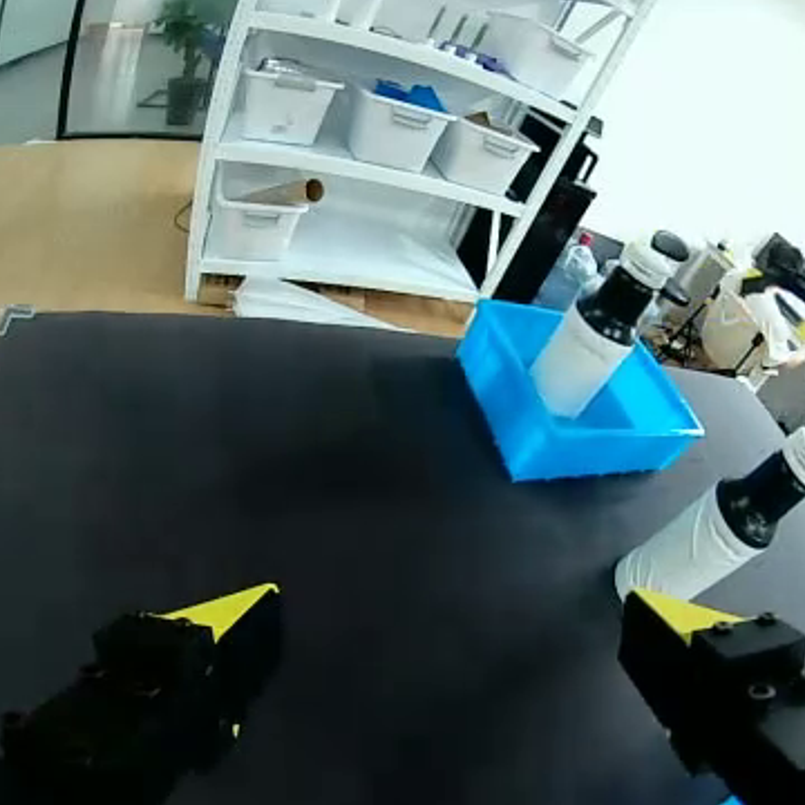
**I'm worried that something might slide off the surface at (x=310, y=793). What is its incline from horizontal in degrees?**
~0°

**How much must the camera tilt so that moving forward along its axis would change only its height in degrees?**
~48°

